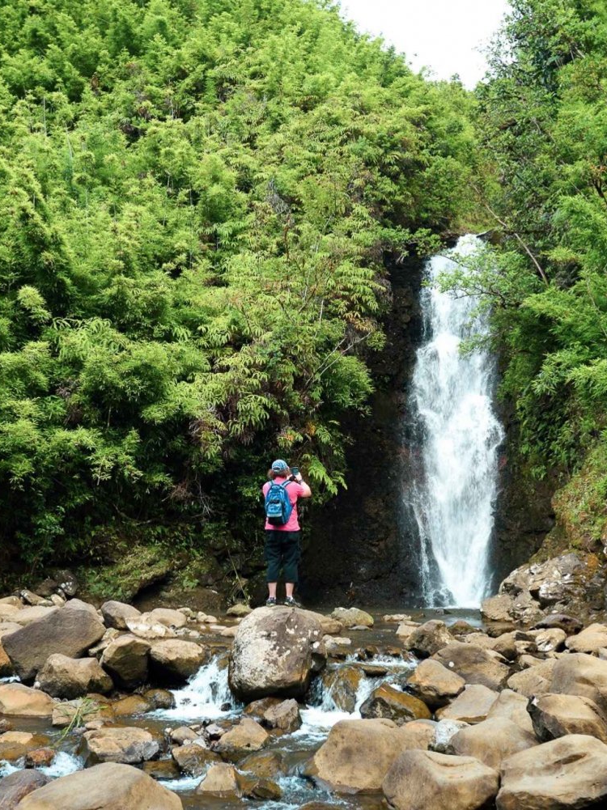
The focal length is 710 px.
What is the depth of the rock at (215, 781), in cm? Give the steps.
Opposite edges: (196, 789), (239, 789)
True span ≈ 31.7 cm
Span in the image = 239 - 196 = 43 px
Depth = focal length * true span / span in the image = 710 * 31.7 / 43 = 523.4 cm
